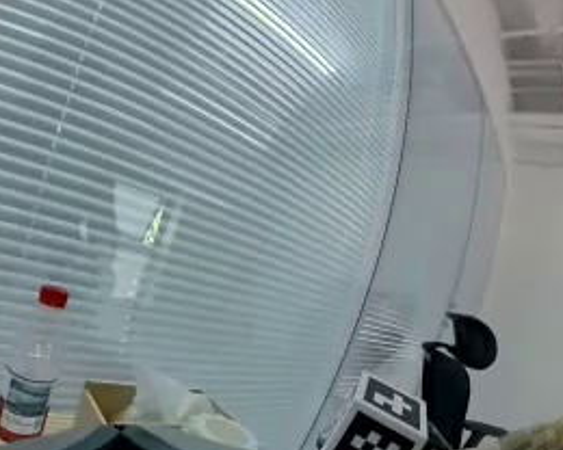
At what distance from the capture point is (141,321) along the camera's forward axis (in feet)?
1.611

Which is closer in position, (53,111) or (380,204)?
(53,111)

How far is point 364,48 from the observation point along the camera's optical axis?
0.925 m

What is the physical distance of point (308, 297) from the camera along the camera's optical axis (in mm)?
819

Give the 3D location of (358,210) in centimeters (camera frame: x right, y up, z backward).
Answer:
(20.1, 3.7, -93.6)

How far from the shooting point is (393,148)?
1.052m

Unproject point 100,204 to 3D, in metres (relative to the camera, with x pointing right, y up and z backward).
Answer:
(-0.252, 0.036, -0.423)

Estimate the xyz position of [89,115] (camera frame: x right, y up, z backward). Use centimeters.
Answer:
(-25.2, 16.6, -40.1)

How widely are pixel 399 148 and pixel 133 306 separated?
3.010 feet

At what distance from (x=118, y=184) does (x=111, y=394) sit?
1.075ft

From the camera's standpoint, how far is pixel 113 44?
0.419 meters

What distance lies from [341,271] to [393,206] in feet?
0.972

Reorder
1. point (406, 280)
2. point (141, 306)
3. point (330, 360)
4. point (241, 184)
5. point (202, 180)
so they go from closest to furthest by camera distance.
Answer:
1. point (141, 306)
2. point (202, 180)
3. point (241, 184)
4. point (330, 360)
5. point (406, 280)

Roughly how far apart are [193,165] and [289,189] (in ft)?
0.792

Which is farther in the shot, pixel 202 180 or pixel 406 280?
pixel 406 280

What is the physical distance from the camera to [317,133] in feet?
2.558

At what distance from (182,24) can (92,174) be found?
303mm

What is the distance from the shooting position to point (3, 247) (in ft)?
1.038

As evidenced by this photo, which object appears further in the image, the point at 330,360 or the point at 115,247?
the point at 330,360

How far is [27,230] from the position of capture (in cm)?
34.1

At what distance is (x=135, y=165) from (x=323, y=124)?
1.557 feet

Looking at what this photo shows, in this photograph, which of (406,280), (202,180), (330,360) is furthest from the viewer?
(406,280)

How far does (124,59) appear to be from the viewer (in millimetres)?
435
